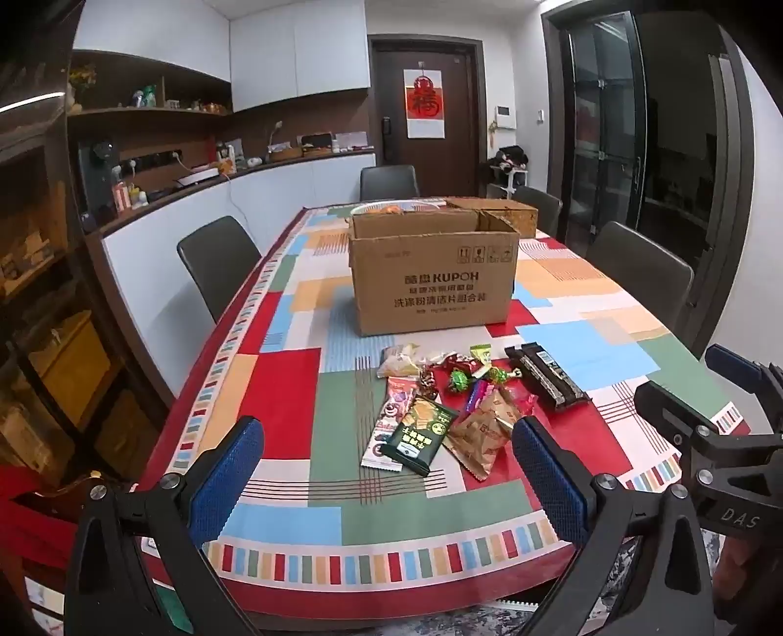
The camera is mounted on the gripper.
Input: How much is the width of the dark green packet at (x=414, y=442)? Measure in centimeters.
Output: 4.6 centimeters.
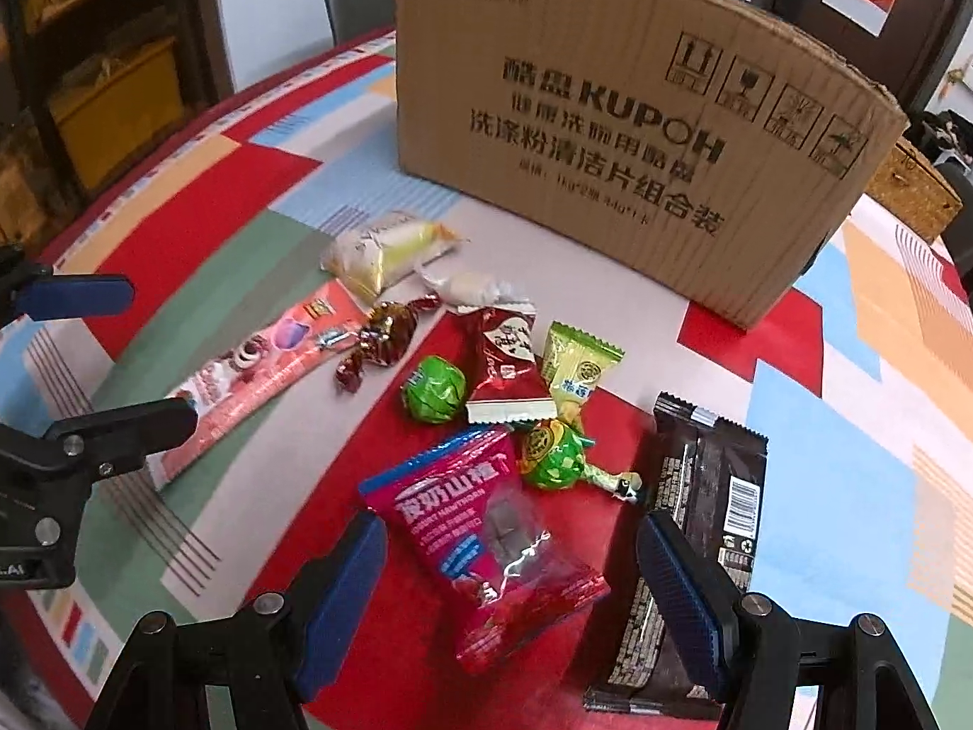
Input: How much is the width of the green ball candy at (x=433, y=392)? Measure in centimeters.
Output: 2.1 centimeters.
